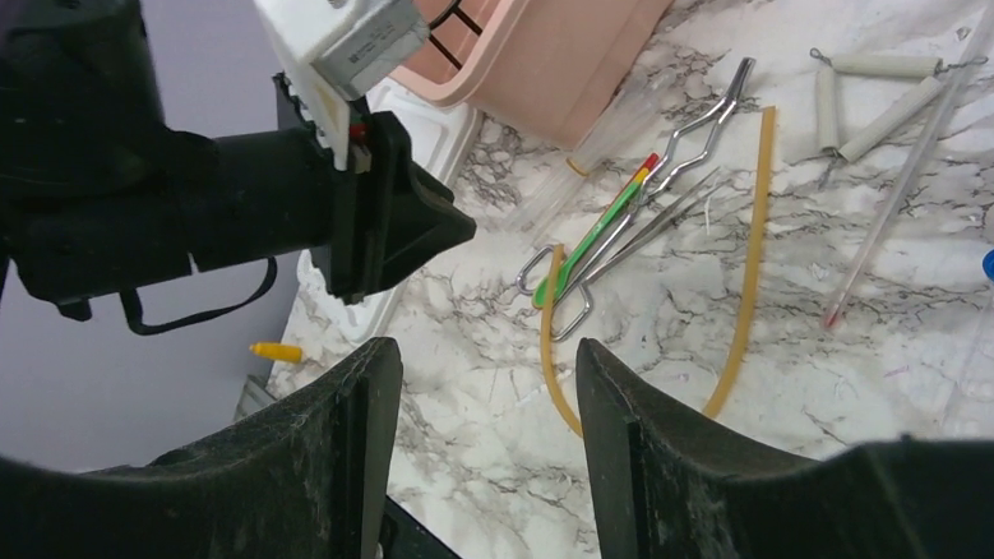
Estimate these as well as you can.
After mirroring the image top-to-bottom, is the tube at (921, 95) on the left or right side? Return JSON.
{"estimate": "right"}
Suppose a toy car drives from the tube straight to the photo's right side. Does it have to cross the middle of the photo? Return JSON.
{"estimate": "no"}
